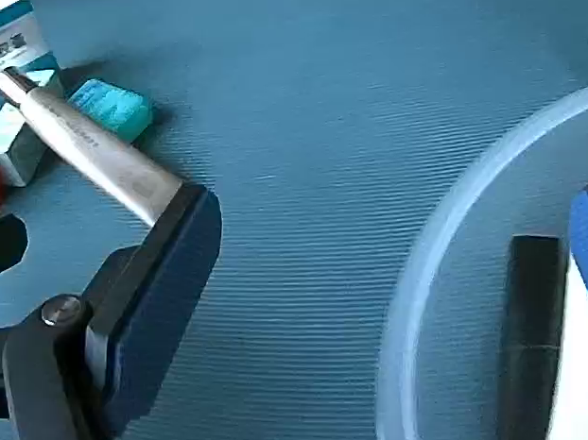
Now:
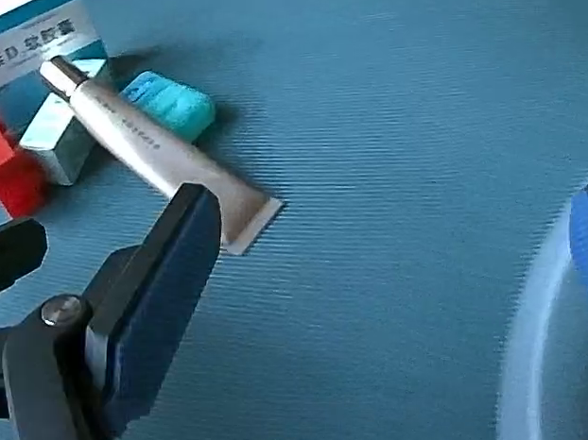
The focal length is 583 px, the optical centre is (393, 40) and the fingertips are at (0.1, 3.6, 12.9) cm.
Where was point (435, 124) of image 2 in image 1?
[363, 118]
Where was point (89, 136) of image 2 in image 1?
[39, 140]
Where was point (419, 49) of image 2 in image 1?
[349, 49]
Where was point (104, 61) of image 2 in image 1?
[54, 72]
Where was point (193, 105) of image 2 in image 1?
[131, 107]
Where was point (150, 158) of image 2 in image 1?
[93, 157]
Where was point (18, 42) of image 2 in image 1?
out of view
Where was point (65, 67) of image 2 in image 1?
[16, 77]
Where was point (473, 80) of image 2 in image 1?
[399, 75]
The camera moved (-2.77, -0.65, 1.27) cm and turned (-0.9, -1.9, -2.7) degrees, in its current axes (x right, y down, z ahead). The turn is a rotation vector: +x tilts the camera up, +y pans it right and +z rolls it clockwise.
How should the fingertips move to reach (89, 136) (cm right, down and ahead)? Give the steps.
Same point in image 1: (39, 140)
Lens distortion: too large to triangulate
Depth by eye ~ 24.9 cm
Right of the camera ~ -14.5 cm
Down from the camera ~ 4.6 cm
From the fingertips = (right, down, depth) - fingertips = (-14.5, 4.6, 24.9) - (0.1, 3.6, 12.9) = (-14.6, 1.0, 12.0) cm
Is that point where the fingertips would close? no
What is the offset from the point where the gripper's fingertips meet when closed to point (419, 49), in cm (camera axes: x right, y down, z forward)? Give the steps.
Same point in image 1: (349, 49)
Lens distortion: small
Corrected for the turn = (349, 49) rotated by (0.9, 1.9, 2.7) degrees = (368, 38)
Disparity in x = 368 - 419 = -51 px
Pixels from centre = 368 - 393 = -25 px
Depth = (focal length * move right - pixels from centre * move ahead) / disparity = (583 * (-2.77) - (-25) * 1.27) / (-51) = (-1614.91 - (-31.75)) / (-51) = -1583.16 / (-51) = 31.0 cm
Right of the camera = (x - centre x) * depth / focal length = (419 - 393) * 31.0 / 583 = 1.4 cm
Down from the camera = (y - centre y) * depth / focal length = (49 - 40) * 31.0 / 583 = 0.5 cm
From the fingertips = (right, down, depth) - fingertips = (1.4, 0.5, 31.0) - (0.1, 3.6, 12.9) = (1.3, -3.1, 18.1) cm
Is that point where the fingertips would close? no
